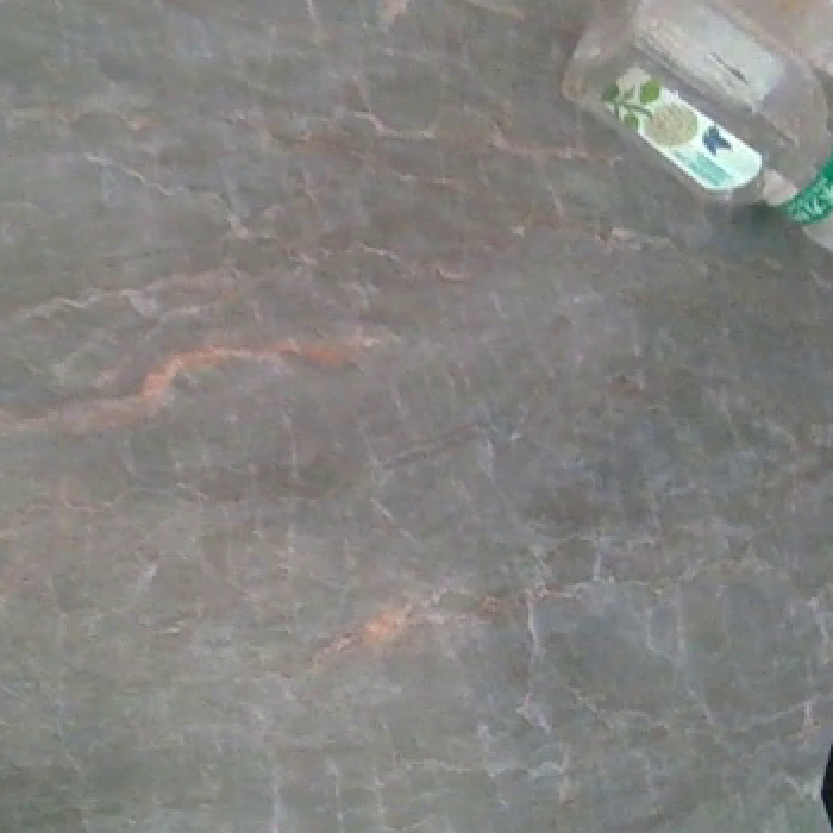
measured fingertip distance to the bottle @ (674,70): 358 millimetres
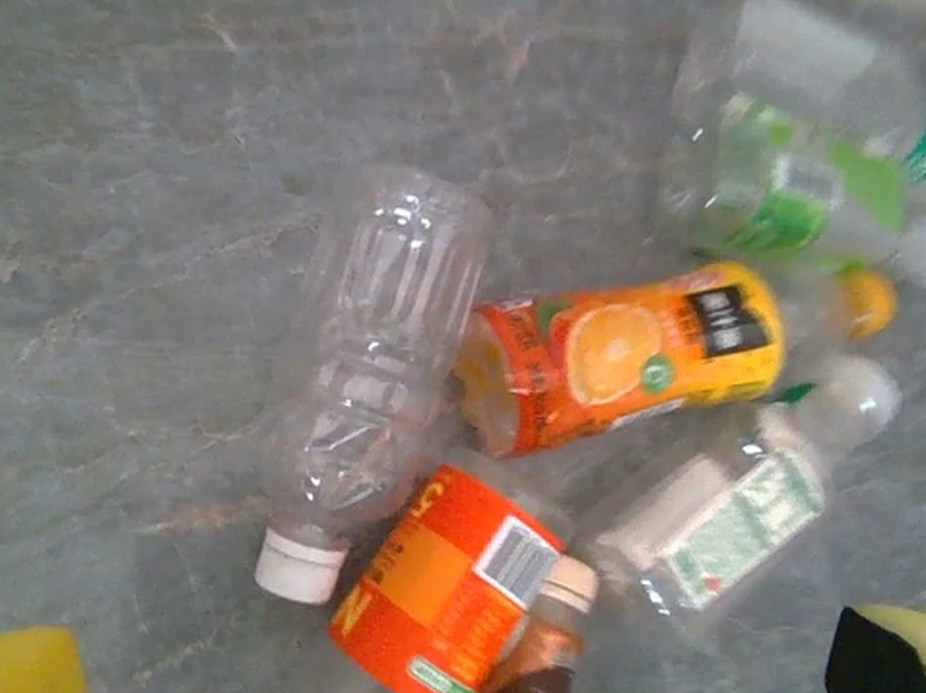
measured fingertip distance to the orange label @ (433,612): 175 millimetres
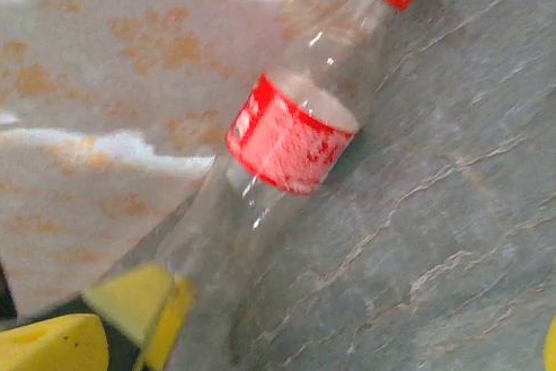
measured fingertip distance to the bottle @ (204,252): 267 millimetres
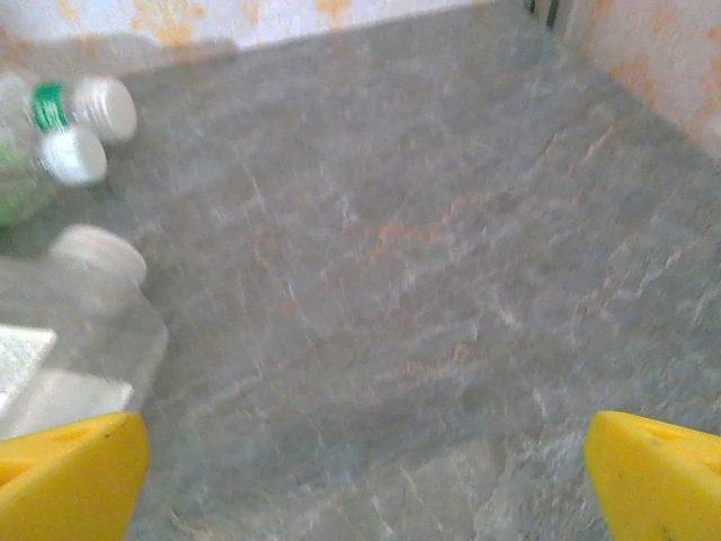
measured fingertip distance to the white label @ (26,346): 134 millimetres
